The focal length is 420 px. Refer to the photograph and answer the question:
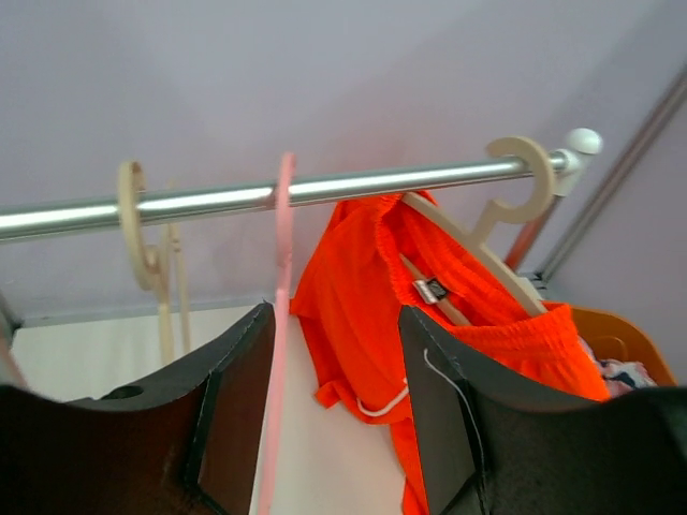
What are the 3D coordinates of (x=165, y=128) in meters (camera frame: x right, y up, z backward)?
(-0.247, 0.183, -0.571)

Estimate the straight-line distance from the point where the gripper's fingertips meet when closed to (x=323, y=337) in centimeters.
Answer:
66.1

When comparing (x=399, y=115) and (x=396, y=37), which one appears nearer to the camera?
(x=396, y=37)

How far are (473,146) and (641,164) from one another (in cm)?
40.1

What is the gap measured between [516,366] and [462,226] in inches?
5.90

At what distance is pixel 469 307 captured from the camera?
47.6cm

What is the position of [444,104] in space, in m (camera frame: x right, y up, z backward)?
(0.161, 0.253, -0.672)

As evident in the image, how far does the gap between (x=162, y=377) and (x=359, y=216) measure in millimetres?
471

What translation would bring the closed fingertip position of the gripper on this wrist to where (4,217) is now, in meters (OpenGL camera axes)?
(-0.168, 0.041, -0.057)

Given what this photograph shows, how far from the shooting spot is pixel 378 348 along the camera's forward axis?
1.933ft

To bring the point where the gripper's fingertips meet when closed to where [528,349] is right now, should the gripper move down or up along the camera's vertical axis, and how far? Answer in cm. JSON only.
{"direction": "down", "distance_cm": 6.3}

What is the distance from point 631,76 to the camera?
73.9cm

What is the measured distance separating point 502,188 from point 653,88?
1.043 feet

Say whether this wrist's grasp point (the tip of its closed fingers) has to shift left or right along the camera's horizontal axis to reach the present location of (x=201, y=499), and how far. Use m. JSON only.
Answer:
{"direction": "left", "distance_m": 0.024}

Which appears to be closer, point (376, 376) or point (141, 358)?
point (376, 376)

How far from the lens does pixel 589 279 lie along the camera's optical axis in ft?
3.264

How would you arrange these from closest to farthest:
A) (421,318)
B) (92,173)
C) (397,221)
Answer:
1. (421,318)
2. (397,221)
3. (92,173)

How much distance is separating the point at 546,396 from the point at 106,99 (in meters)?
0.608

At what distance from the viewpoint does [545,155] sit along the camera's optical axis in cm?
34.0

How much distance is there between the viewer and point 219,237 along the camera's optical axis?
0.735 meters

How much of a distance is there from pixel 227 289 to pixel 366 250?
0.398 metres

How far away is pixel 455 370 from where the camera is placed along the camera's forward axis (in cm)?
8.8

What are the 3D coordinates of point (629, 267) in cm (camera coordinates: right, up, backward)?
(62.0, -1.4, -90.2)

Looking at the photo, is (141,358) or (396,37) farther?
(141,358)

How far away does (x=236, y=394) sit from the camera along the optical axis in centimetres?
9.6

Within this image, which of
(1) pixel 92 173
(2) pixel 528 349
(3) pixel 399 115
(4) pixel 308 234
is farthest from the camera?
(4) pixel 308 234

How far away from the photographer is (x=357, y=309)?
60.0 centimetres
